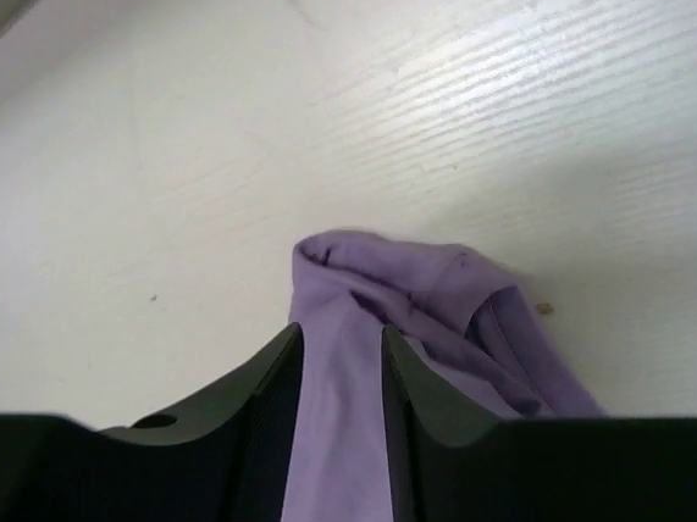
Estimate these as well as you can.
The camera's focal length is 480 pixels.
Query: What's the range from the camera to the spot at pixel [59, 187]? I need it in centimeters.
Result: 28.5 cm
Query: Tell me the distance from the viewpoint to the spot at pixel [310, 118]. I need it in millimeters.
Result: 206 mm
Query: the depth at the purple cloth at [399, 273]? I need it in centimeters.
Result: 18.0 cm
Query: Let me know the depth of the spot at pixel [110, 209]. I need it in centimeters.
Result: 27.1 cm
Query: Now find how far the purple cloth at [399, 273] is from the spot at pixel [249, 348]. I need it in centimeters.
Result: 11.0 cm
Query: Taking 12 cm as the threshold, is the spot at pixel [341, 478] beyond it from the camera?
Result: Yes
